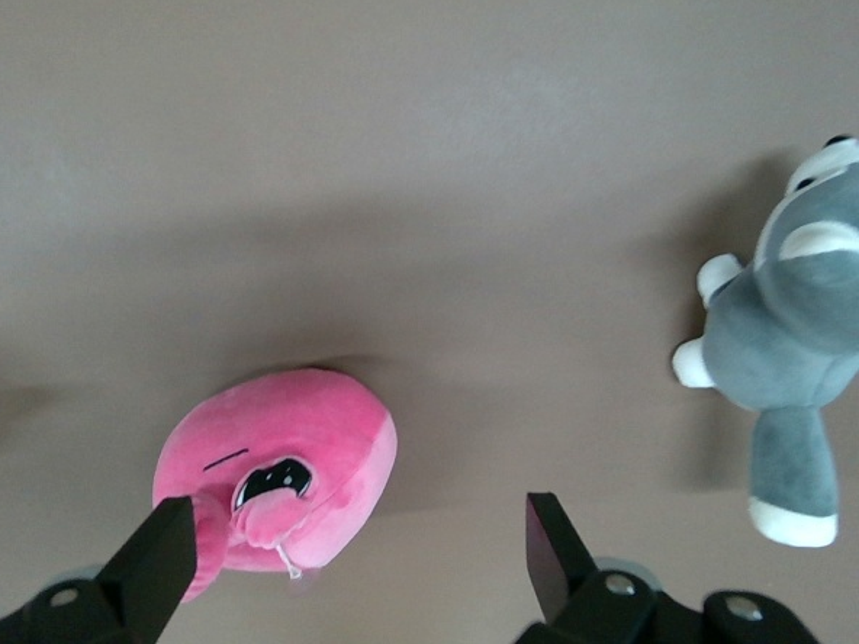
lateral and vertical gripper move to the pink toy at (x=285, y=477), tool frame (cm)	left 5.4, down 6.5
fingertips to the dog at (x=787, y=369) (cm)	35.0
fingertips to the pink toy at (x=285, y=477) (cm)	18.2
